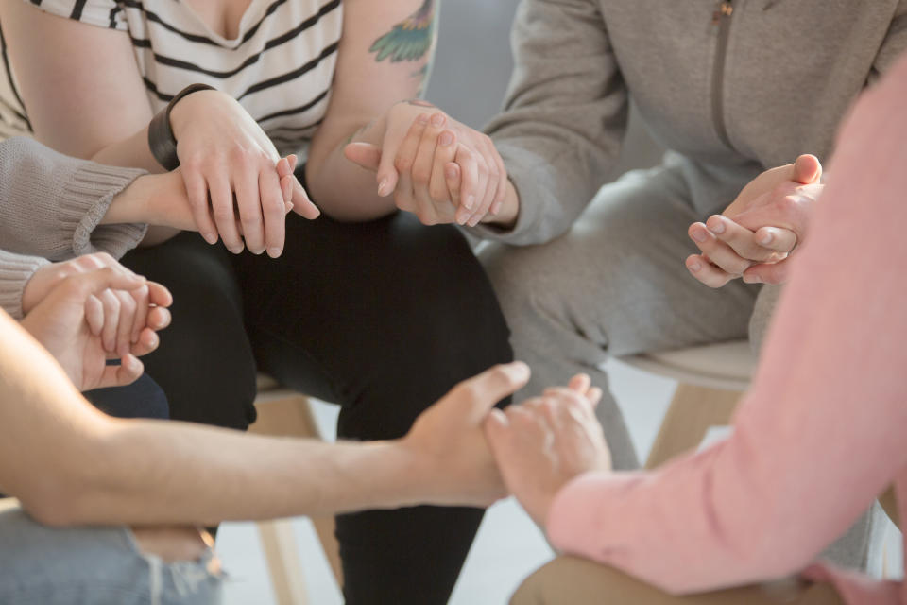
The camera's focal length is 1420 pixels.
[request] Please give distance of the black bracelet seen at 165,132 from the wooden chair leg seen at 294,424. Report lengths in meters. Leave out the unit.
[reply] 0.38
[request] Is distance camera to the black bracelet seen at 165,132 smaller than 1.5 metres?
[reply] yes
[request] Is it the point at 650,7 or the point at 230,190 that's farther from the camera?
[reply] point at 650,7
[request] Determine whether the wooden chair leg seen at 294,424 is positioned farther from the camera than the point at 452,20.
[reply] no
